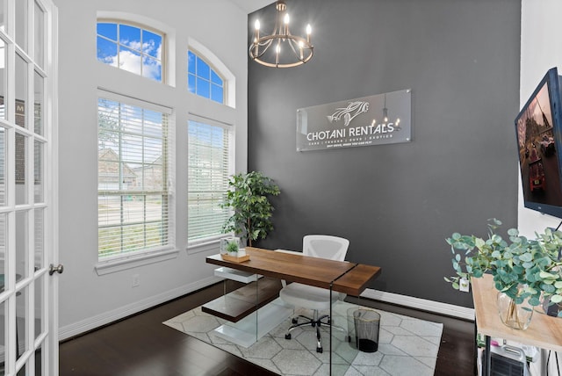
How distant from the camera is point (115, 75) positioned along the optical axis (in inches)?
116

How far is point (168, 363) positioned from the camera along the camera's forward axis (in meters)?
2.29

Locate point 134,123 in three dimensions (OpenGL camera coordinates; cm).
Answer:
(-159, 70, -319)

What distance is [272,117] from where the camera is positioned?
4.41 metres

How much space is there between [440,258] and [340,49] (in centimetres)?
279

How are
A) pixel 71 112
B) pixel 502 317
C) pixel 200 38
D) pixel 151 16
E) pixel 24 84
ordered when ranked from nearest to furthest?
pixel 502 317, pixel 24 84, pixel 71 112, pixel 151 16, pixel 200 38

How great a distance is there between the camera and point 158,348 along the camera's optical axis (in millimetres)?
2496

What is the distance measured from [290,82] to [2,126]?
3510 millimetres

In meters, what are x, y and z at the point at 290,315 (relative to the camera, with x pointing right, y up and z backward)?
(0.09, -1.30, -2.98)

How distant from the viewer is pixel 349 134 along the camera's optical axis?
3713 millimetres

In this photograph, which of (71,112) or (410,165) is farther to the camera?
(410,165)

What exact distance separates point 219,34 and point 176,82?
1.14m

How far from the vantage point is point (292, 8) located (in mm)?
4188

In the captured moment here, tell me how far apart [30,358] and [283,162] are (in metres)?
3.35

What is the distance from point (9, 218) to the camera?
1.25m

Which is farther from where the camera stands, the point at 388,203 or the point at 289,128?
the point at 289,128

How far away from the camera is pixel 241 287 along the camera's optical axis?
2.72 metres

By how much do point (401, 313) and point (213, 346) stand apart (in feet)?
6.54

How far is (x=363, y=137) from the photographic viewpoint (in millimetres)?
3619

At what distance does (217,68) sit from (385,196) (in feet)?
9.76

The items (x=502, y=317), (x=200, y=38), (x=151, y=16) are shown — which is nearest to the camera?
(x=502, y=317)

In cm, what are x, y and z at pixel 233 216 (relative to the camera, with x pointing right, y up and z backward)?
(-68, -41, -417)

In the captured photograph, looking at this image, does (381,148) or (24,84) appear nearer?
(24,84)
